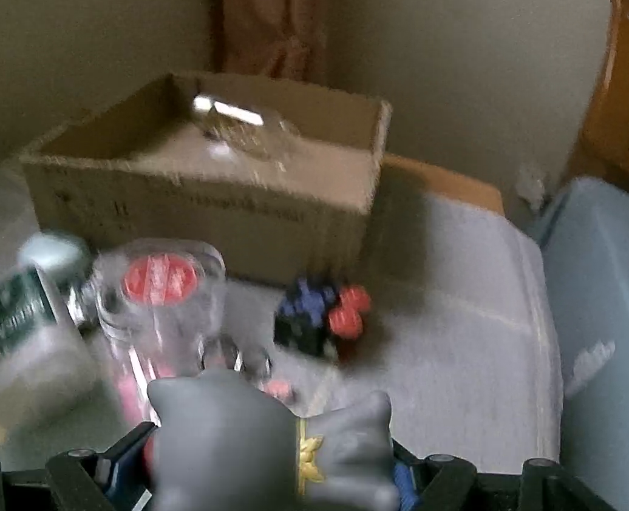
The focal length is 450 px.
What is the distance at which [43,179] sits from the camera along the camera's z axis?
0.937ft

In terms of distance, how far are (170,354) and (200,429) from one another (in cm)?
13.8

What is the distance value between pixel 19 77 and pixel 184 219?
0.408 metres

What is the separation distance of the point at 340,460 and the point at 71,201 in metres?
0.280

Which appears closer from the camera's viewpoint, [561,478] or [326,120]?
[561,478]

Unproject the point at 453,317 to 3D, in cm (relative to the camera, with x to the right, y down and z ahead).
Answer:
(10.3, 4.2, 32.0)

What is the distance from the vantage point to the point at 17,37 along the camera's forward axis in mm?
441

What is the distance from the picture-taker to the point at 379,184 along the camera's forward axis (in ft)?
1.499

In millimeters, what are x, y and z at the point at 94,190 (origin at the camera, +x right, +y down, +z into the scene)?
(-150, -50, 285)

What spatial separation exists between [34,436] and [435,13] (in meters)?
1.232

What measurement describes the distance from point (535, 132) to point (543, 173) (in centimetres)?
12.9

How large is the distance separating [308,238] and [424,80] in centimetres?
105.3

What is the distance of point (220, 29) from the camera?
38.58 inches

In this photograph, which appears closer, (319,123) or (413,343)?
(413,343)

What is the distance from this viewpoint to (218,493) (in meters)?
0.090

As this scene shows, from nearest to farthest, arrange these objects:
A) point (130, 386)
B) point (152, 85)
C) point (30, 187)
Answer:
point (130, 386) → point (30, 187) → point (152, 85)

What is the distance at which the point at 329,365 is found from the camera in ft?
0.877

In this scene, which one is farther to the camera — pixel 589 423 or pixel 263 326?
pixel 589 423

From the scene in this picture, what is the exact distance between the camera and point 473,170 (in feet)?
4.174

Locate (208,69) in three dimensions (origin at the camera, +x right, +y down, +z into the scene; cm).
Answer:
(-23.8, -45.4, 100.0)

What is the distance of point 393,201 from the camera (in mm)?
435

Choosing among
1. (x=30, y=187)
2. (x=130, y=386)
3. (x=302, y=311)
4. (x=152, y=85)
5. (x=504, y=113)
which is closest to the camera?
(x=130, y=386)

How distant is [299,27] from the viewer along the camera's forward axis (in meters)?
0.893
